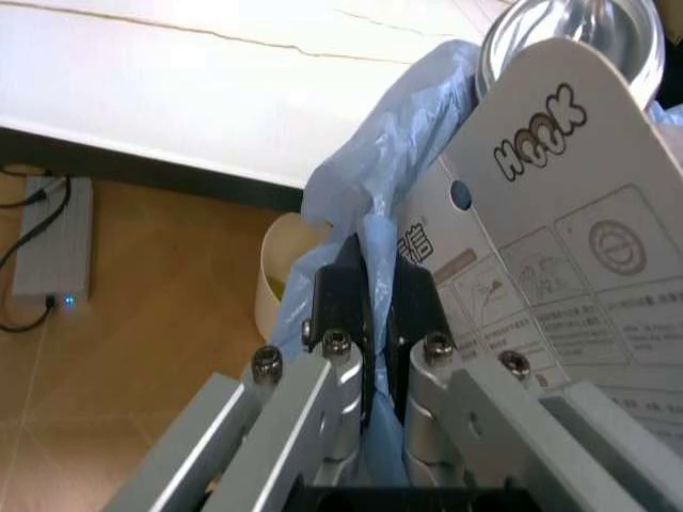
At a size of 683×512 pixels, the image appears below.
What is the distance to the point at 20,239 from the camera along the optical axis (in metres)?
0.808

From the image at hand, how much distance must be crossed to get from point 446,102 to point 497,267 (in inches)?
1.99

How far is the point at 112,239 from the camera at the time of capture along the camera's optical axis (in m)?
0.925

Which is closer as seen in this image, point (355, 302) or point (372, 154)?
point (355, 302)

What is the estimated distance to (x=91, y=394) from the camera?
78.8cm

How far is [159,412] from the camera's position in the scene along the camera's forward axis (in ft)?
2.717

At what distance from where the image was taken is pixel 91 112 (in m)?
0.192

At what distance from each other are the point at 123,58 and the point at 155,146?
53 mm

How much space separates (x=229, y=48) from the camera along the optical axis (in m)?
0.247

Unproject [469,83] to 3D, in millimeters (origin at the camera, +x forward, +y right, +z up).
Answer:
(135, 51, 52)

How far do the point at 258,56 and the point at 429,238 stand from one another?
0.608 feet

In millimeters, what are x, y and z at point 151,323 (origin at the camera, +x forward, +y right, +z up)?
(890, -489, -125)

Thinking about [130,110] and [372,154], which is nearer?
[372,154]

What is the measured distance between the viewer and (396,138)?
0.429ft

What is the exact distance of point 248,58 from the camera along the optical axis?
250 mm

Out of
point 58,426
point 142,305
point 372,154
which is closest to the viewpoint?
point 372,154

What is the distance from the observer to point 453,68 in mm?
138

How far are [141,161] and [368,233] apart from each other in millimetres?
166

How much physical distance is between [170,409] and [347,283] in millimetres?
878

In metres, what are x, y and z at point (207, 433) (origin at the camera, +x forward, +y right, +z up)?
(0.069, -0.027, -0.026)

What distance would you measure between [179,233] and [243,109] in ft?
2.855

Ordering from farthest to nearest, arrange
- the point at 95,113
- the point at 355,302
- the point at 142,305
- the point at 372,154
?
the point at 142,305 → the point at 95,113 → the point at 372,154 → the point at 355,302

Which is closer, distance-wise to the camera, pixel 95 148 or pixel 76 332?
pixel 95 148
